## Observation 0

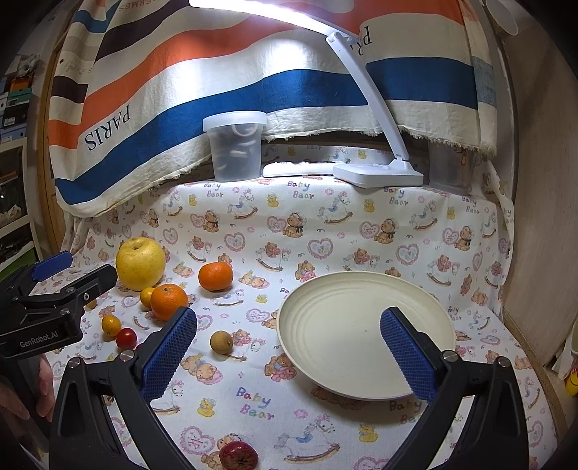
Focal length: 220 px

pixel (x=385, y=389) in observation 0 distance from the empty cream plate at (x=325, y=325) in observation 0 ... 10.4 centimetres.
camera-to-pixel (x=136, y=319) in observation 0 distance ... 23.3 centimetres.
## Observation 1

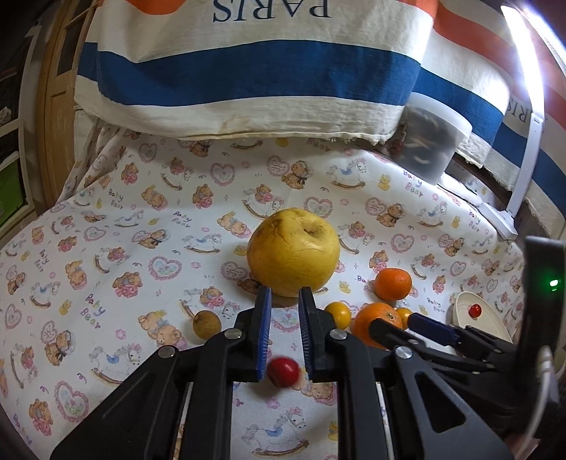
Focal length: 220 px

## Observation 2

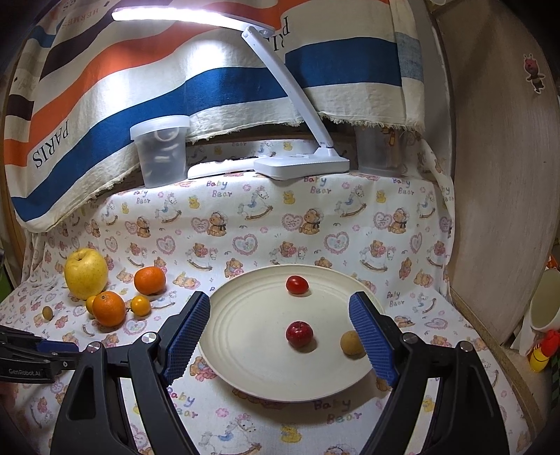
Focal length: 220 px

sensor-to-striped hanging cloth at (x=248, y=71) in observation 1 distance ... 16.7 centimetres.
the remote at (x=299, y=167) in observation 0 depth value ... 33.5 centimetres.
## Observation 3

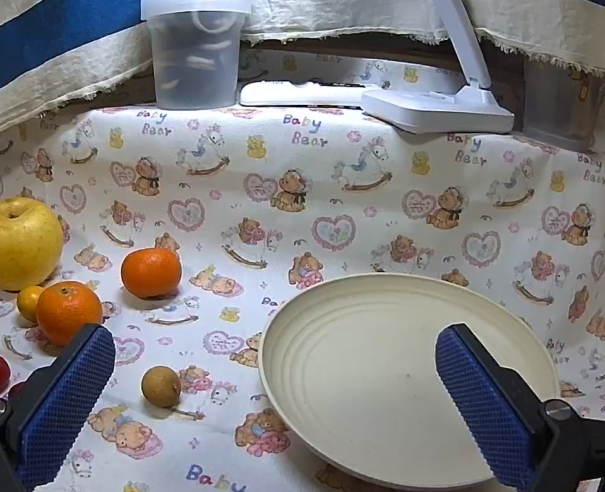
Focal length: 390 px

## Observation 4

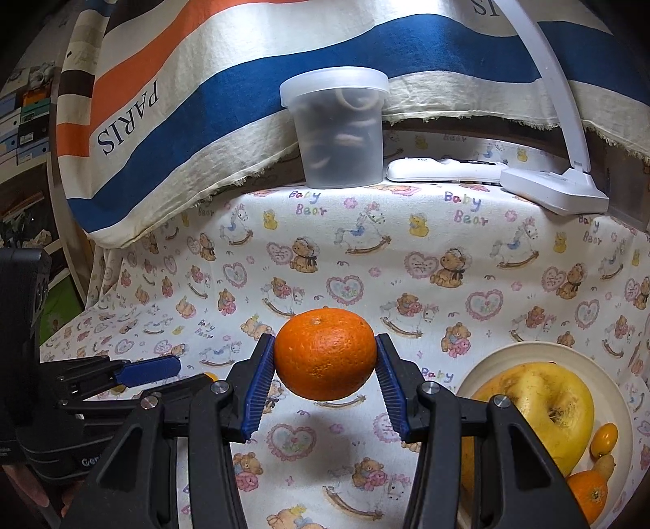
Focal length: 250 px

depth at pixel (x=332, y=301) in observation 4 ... 24.6 centimetres.
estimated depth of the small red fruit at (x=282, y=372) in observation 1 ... 13.3 centimetres.
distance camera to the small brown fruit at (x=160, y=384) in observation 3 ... 20.0 centimetres.
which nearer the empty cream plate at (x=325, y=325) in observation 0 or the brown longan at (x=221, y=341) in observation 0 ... The brown longan.
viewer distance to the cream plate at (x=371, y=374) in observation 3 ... 24.2 centimetres.
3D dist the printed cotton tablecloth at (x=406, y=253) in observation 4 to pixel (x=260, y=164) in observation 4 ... 16.0 centimetres.
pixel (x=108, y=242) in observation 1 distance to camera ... 20.7 centimetres.
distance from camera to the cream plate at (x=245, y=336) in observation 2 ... 20.7 centimetres.
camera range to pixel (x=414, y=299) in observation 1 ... 26.6 centimetres.
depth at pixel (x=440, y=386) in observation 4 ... 7.6 centimetres.
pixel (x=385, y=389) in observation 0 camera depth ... 14.5 centimetres.
